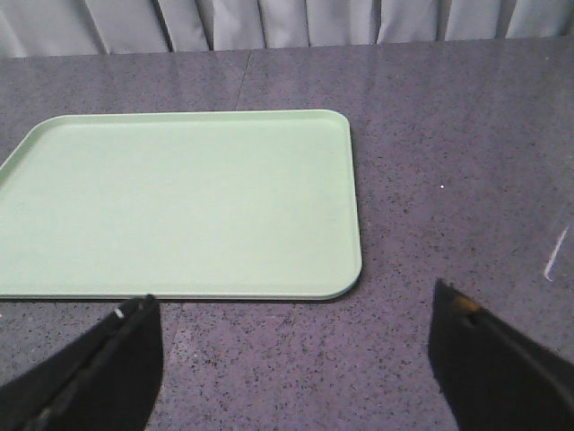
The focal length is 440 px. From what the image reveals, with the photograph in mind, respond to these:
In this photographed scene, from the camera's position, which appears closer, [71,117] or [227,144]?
[227,144]

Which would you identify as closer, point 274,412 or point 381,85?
point 274,412

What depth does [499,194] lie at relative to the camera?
419 mm

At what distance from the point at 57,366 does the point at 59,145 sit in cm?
50.6

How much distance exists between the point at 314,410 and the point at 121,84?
52.8cm

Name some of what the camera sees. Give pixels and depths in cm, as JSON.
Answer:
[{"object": "tray", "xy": [178, 197], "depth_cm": 43.5}]

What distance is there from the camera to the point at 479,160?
458 mm

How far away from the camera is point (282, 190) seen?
43.7cm

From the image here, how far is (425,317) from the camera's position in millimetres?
329

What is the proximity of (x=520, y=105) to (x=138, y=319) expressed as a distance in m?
0.548

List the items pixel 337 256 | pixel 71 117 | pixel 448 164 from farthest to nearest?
pixel 71 117 > pixel 448 164 > pixel 337 256

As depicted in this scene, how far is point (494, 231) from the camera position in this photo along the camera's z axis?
38.5 centimetres

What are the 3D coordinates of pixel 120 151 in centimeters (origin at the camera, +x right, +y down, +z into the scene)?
(-18.5, -6.1, 50.2)

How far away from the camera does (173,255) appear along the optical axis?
38.5cm

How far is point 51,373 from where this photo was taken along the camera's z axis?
78 millimetres

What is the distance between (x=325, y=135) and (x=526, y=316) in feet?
0.897

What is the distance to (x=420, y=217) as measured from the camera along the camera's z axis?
40.3cm

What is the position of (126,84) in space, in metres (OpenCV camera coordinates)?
(-0.226, -0.172, 0.635)
